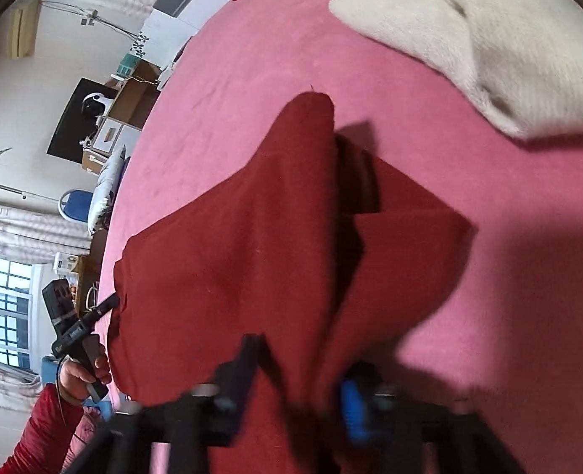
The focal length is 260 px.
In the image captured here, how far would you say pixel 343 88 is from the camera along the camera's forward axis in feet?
0.51

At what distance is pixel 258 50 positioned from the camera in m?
0.29

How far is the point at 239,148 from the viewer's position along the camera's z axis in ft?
0.72

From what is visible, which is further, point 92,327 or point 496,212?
point 92,327

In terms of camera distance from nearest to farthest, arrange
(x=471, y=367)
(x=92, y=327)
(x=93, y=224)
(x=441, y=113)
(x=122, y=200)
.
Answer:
(x=471, y=367)
(x=441, y=113)
(x=92, y=327)
(x=122, y=200)
(x=93, y=224)

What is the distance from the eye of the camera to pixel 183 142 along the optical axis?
354 mm

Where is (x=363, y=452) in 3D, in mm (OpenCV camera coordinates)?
(31, 90, 80)

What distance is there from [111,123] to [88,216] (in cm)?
79.5

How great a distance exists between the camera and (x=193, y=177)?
0.28 meters

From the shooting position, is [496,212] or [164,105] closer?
[496,212]

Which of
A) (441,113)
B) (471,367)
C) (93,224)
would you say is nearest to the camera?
(471,367)

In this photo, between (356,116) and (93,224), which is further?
(93,224)

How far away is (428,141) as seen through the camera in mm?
108

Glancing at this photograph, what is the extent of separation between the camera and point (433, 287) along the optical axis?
0.298 feet

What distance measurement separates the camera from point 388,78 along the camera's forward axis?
0.13m

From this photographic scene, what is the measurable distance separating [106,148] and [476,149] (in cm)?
210.3

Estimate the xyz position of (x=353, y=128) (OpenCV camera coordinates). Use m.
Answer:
(0.036, -0.065, 0.142)

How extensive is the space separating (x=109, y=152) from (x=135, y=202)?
5.007 feet

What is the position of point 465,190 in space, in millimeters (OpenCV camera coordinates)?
(73, -22, 91)

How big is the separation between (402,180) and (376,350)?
0.253 ft

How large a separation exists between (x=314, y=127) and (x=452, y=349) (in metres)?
0.11

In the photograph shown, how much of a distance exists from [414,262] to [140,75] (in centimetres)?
243.6

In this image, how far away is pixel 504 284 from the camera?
0.07 metres
